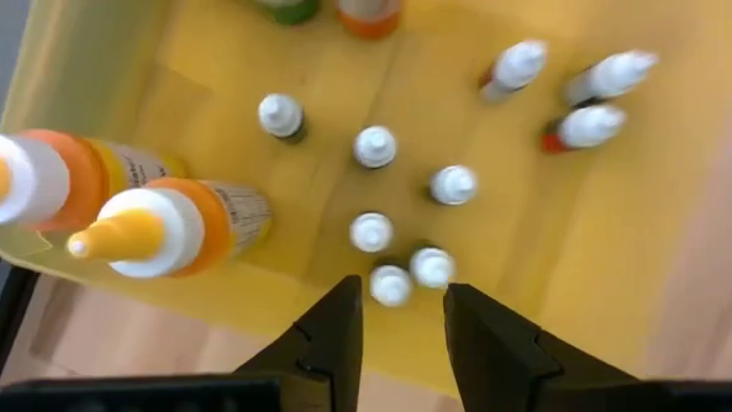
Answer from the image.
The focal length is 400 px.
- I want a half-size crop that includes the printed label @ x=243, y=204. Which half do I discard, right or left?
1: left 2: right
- 2
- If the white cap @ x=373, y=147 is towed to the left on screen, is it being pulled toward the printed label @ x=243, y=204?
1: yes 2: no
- 1
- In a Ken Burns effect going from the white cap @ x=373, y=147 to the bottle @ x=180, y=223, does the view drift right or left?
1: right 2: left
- 2
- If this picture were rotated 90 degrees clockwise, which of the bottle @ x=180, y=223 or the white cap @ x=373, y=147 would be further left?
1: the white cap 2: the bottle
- 2
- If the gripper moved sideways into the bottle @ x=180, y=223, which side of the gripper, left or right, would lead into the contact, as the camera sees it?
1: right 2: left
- 2
